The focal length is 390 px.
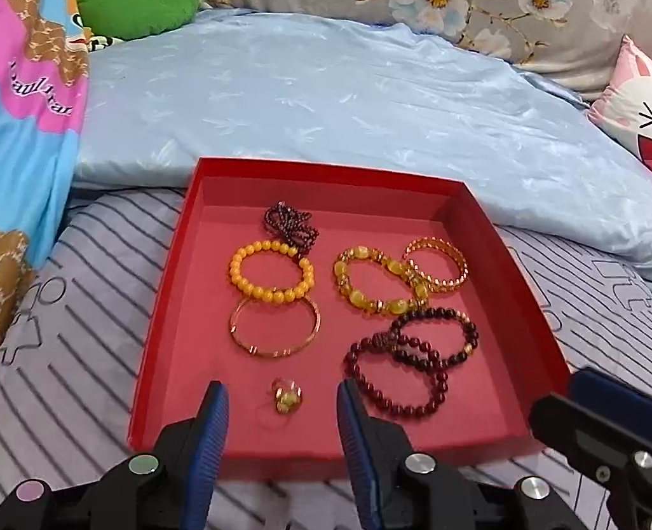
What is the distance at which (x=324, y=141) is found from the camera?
0.385m

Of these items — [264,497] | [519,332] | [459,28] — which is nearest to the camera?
[264,497]

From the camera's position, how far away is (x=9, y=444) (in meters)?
0.151

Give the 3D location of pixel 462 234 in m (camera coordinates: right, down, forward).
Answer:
(0.125, -0.029, 0.343)

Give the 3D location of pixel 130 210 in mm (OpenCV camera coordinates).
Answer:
(-172, -50, 315)

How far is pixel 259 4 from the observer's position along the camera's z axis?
86.7 cm

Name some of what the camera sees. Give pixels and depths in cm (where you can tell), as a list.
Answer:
- striped sheet (77, 333): 21.7 cm
- red tray (161, 346): 19.8 cm
- pale blue quilt (344, 98): 49.2 cm
- small gold ring (287, 397)

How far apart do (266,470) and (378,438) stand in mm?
98

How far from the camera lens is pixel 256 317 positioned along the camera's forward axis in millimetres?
256

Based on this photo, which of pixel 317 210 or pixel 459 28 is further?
pixel 459 28

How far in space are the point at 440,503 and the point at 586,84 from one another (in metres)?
1.315

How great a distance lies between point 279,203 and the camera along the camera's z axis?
320mm

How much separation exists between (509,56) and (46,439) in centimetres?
130.3

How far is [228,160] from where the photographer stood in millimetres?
309

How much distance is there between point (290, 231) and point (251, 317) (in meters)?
0.087

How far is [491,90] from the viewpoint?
750 millimetres

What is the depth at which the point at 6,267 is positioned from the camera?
22.4 cm

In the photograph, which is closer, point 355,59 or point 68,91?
point 68,91
